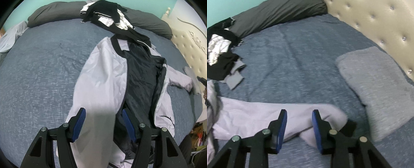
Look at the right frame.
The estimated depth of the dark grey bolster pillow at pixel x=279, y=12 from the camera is 58 cm.
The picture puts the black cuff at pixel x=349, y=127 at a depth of 21 cm.
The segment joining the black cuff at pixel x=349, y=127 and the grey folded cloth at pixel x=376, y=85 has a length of 14 cm.
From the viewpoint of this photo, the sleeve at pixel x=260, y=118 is 25 cm away.
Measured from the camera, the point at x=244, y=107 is 28 cm away.
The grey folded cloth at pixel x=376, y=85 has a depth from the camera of 25 cm.
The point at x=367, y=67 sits 31 cm from the camera.
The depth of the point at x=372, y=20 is 37 cm.
